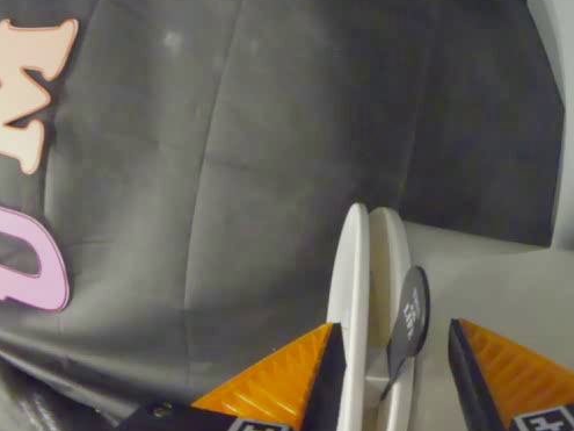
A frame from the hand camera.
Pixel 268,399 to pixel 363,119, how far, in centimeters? 52.5 centimeters
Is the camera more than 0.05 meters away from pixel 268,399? Yes
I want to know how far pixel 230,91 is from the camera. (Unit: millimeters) 581 millimeters
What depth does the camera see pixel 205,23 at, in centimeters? 56.5 centimeters
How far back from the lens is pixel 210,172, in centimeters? 61.6 centimeters
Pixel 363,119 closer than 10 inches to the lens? No
